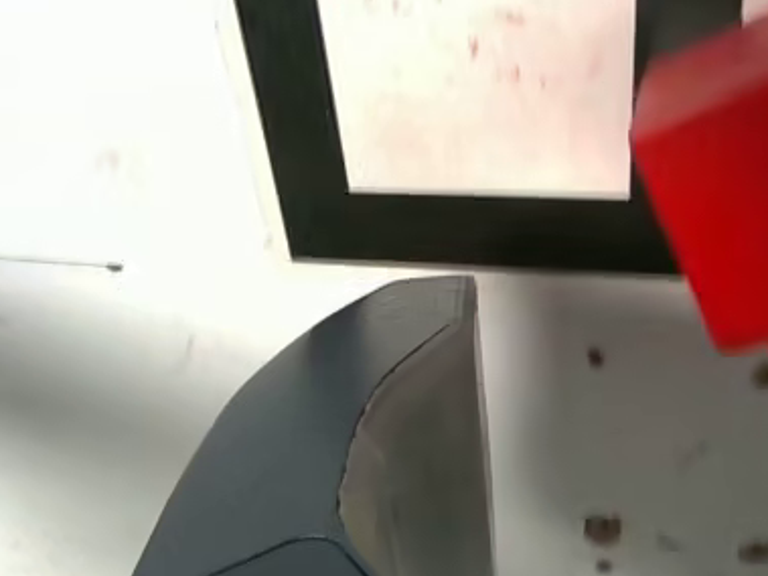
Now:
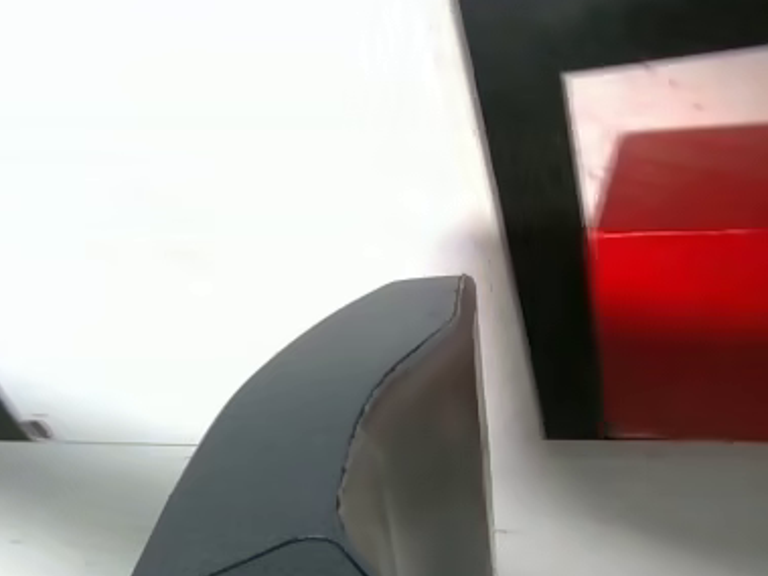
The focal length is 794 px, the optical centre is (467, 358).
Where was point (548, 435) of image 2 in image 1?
[296, 255]
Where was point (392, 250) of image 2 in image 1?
[131, 20]
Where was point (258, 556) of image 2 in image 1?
on the gripper
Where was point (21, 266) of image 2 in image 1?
out of view
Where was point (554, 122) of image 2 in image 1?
out of view
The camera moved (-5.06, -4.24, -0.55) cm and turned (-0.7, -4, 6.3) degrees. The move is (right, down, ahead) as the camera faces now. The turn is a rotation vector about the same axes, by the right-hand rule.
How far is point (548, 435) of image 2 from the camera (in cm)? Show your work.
Match in image 1: (296, 255)
Lens distortion: small
Corrected for the turn = (296, 255) rotated by (0.7, 4, -6.3) degrees = (342, 263)
Shift in x = 342 − 548 = -206 px
Pixels from centre = 342 − 467 = -125 px
Depth = (focal length × move right − pixels from centre × move ahead) ÷ shift = (794 × (-5.06) − (-125) × (-0.55)) ÷ (-206) = (-4017.64 − 68.75) ÷ (-206) = -4086.39 ÷ (-206) = 19.8 cm
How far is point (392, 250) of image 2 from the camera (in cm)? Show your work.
Match in image 1: (131, 20)
Lens distortion: small
Corrected for the turn = (131, 20) rotated by (0.7, 4, -6.3) degrees = (159, 53)
Shift in x = 159 − 392 = -233 px
Pixels from centre = 159 − 467 = -308 px
Depth = (focal length × move right − pixels from centre × move ahead) ÷ shift = (794 × (-5.06) − (-308) × (-0.55)) ÷ (-233) = (-4017.64 − 169.4) ÷ (-233) = -4187.04 ÷ (-233) = 18.0 cm
